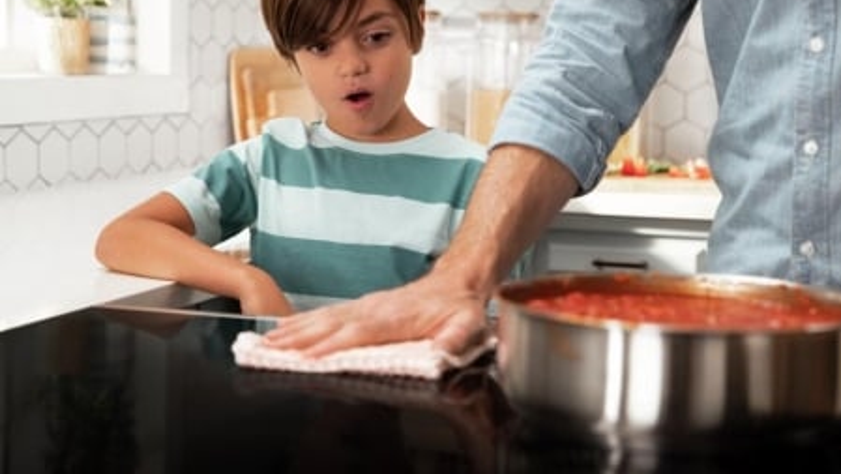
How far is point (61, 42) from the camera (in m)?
2.648
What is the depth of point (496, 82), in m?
2.994
